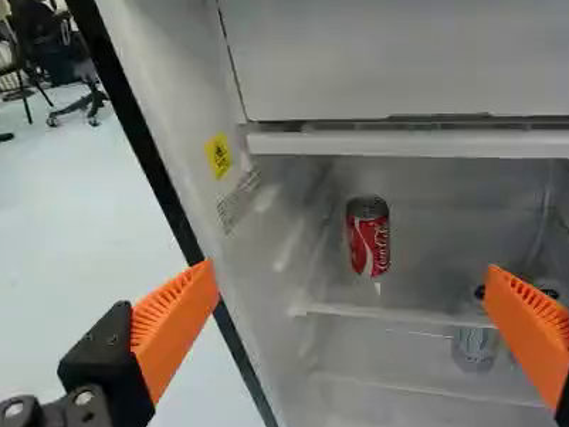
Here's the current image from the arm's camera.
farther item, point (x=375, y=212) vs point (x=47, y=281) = Point (x=47, y=281).
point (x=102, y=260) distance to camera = 131.2 cm.
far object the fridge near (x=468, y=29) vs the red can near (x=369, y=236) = The red can.
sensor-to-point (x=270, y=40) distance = 25.6 cm.
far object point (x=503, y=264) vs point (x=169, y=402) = Point (x=169, y=402).
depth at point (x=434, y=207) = 58.5 cm.
